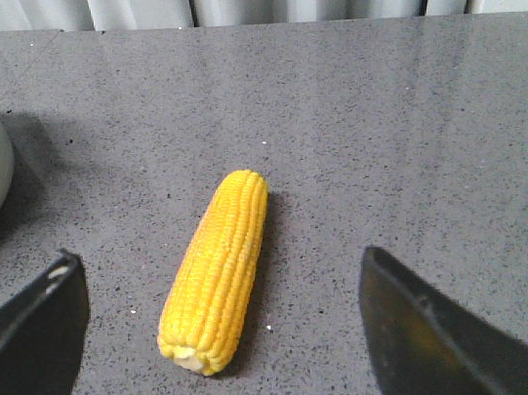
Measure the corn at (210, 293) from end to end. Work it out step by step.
Physical span ≈ 15.3 cm
Endpoints: (186, 368), (252, 171)
Apparent span = √((252 − 186)² + (368 − 171)²) = 208 px
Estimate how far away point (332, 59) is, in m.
0.563
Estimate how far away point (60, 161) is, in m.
0.487
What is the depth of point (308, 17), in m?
0.649
